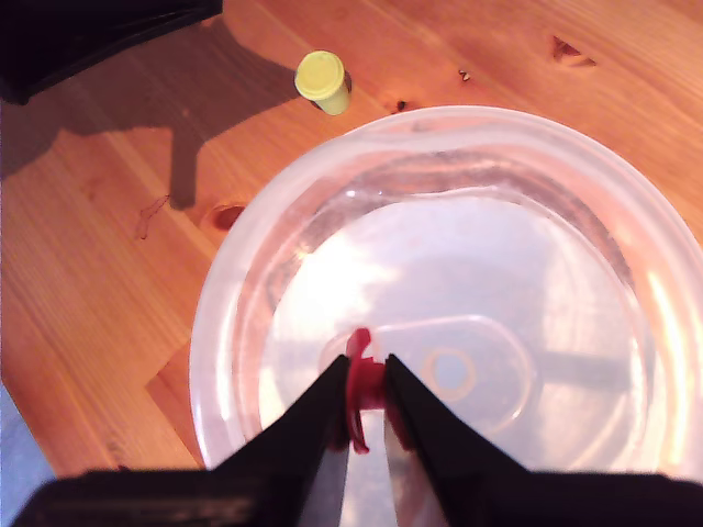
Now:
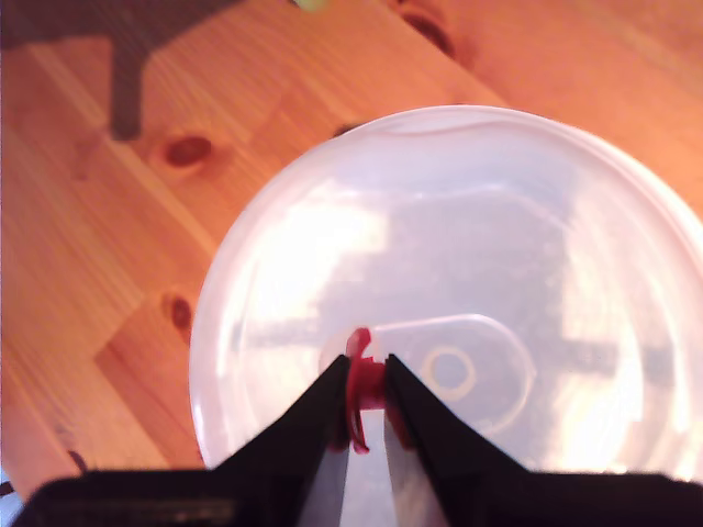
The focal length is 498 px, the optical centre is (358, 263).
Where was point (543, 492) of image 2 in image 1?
on the gripper
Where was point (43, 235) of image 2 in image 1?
[108, 284]
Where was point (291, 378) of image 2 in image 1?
hidden
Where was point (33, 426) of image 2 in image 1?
[89, 445]
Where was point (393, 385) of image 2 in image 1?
on the gripper
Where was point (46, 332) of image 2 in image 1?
[106, 364]
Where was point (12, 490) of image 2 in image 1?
hidden
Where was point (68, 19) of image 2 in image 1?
[138, 113]
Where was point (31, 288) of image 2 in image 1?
[95, 327]
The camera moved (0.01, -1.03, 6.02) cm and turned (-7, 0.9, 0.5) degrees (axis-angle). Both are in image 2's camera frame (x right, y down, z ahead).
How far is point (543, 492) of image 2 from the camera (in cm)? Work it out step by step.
In image 1: it moves with the camera, so can't triangulate
Estimated depth ~ 5.5 cm
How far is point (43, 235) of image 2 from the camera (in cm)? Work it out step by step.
In image 1: (108, 284)
Lens distortion: small
Without the rotation = (108, 284) rotated by (7, -0.9, -0.5) degrees = (98, 225)
Parallax in x = 98 - 43 = 55 px
Pixels from centre = 98 - 358 = -260 px
Depth = (focal length * move right - pixels from centre * move ahead) / parallax = (498 * 0.01 - (-260) * 6.02) / 55 = (4.98 - (-1565.2)) / 55 = 1570.18 / 55 = 28.5 cm
